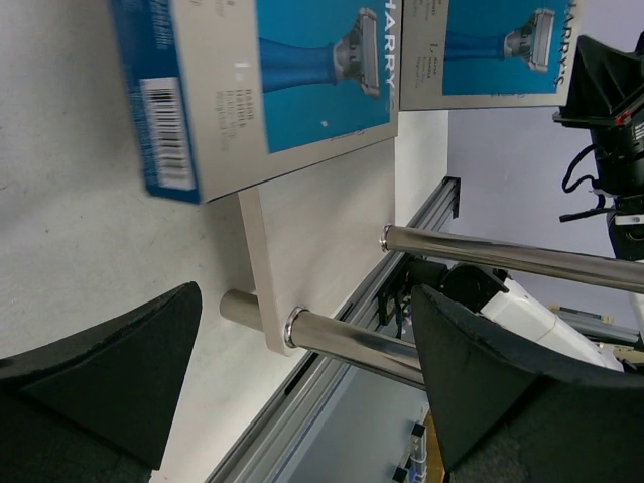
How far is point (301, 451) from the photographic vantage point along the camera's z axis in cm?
45.5

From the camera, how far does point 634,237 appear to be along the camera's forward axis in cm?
45.6

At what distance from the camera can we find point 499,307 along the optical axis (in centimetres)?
55.9

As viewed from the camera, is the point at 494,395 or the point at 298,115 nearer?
the point at 494,395

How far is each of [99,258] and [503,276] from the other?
0.532 meters

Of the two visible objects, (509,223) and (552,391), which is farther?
(509,223)

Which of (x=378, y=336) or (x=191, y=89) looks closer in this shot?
(x=191, y=89)

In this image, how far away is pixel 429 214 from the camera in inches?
29.37

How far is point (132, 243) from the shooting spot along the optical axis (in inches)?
9.02

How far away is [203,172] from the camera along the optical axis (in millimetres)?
152

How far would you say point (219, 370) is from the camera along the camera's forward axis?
12.27 inches

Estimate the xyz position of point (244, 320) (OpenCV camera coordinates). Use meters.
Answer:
(-0.057, 0.058, 0.292)

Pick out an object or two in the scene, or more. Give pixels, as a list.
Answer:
- blue-and-white box (484, 53)

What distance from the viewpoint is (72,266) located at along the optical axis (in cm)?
20.2

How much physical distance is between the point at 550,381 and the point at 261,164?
142 millimetres

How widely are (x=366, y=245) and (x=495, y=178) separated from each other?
0.582 metres

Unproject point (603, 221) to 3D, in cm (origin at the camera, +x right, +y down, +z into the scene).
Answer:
(54.4, -3.9, 76.0)

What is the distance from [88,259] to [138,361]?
0.451 feet
